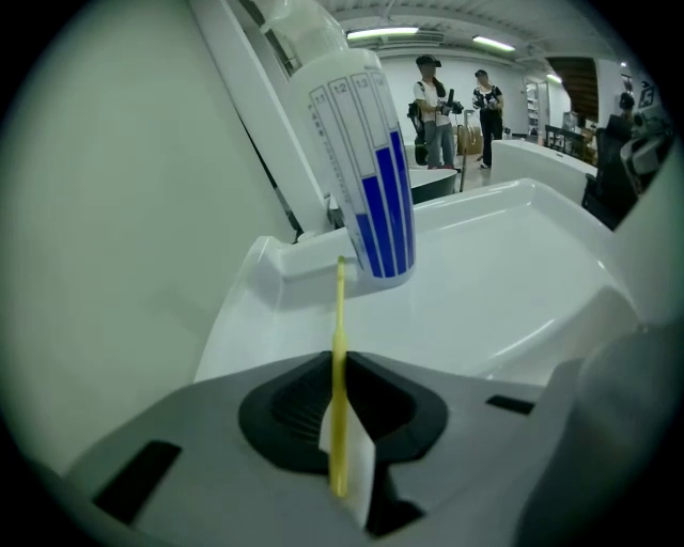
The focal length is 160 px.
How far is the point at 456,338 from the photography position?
0.347 ft

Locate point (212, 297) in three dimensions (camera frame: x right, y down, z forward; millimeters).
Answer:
(-306, 57, 328)

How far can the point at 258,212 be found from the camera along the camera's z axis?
25.54 inches

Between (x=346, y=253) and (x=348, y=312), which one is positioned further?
(x=346, y=253)

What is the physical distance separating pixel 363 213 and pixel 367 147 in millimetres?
43

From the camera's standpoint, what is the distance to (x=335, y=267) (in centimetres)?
20.8

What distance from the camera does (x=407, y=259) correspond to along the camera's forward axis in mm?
139

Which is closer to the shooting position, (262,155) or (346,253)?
(346,253)

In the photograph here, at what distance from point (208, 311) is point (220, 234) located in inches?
9.07

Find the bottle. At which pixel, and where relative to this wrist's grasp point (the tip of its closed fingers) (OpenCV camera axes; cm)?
(363, 160), offset (0.6, -11.9, -2.8)

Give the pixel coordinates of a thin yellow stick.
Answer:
(338, 352)

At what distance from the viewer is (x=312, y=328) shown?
0.159m

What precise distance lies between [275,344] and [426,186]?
65.7 cm

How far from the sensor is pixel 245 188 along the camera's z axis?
1.892 ft

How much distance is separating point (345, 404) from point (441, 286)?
0.429 ft

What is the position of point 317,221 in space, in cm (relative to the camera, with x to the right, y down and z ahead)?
(-14.6, -35.4, 106.0)

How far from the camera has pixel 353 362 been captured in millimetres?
93

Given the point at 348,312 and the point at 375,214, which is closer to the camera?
the point at 375,214

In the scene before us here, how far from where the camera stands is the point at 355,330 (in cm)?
14.3
